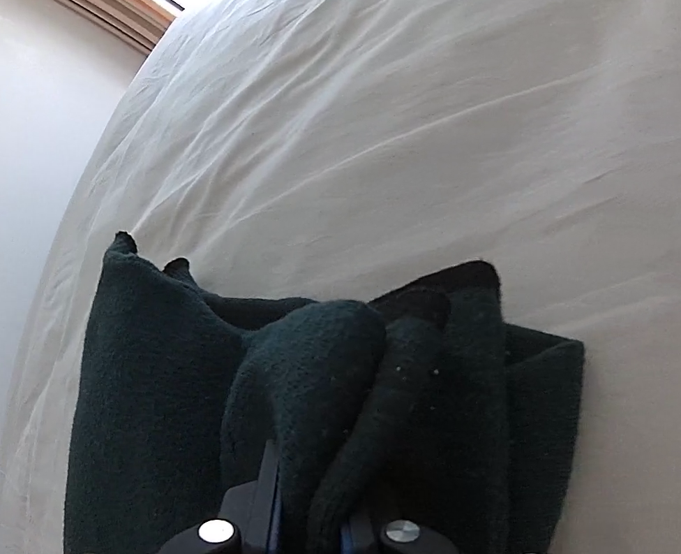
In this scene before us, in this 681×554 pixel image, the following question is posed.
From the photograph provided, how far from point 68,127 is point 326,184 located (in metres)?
2.03

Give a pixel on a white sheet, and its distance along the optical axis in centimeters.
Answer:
(517, 98), 19.5 centimeters

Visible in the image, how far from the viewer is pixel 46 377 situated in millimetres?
446

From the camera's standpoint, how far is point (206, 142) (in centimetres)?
40.4

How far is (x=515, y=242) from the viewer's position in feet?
0.53

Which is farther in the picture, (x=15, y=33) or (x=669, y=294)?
(x=15, y=33)

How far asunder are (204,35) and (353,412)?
855 mm

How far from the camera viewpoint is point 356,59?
0.30 meters

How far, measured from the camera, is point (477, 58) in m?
0.23

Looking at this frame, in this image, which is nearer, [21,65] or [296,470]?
[296,470]

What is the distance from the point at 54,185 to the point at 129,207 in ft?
4.91

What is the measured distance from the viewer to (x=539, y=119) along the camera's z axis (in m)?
0.18

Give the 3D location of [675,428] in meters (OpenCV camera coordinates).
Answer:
(0.105, 0.041, 0.098)

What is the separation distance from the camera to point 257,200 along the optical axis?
291 millimetres

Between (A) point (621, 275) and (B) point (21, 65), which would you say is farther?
(B) point (21, 65)

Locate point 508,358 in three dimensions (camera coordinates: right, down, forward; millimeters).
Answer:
(55, 25, 131)

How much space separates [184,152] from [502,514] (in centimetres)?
43.9

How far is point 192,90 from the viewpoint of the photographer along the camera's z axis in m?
0.55
